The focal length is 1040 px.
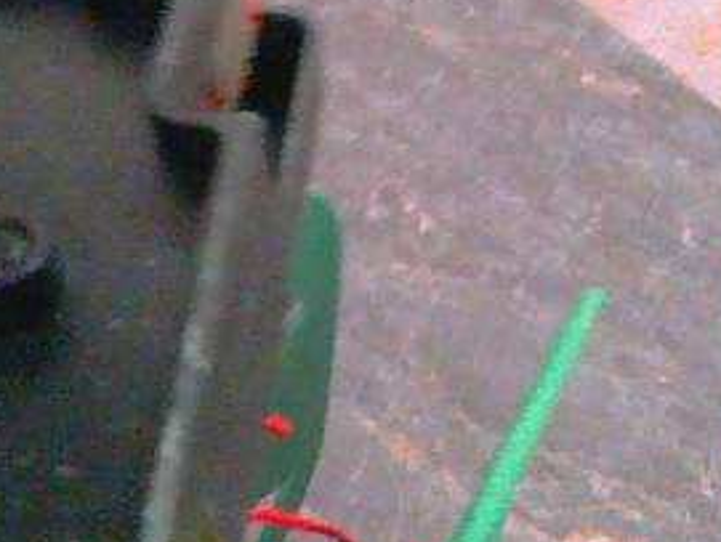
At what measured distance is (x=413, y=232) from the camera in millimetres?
500

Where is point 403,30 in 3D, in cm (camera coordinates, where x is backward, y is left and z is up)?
(-59.7, -2.3, 13.8)

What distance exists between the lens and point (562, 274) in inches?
19.88

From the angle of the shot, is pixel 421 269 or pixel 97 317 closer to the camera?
pixel 97 317

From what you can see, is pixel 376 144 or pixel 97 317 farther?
pixel 376 144

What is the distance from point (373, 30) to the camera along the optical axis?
23.24 inches

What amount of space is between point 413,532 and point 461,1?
0.348 meters

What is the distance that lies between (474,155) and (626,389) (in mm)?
145

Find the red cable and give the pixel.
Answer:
(299,524)

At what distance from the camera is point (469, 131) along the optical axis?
1.822 feet

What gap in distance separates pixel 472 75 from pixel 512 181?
0.081 meters

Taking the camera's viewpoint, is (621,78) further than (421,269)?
Yes

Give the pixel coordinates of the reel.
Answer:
(520, 437)

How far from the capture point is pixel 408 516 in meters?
0.407

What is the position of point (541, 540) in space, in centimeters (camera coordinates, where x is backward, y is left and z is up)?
(-41.5, -6.9, -10.4)

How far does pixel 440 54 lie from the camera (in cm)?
59.0

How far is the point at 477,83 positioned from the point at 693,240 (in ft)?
0.461

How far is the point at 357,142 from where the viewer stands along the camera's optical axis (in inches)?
20.86

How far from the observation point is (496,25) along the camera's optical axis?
620 millimetres
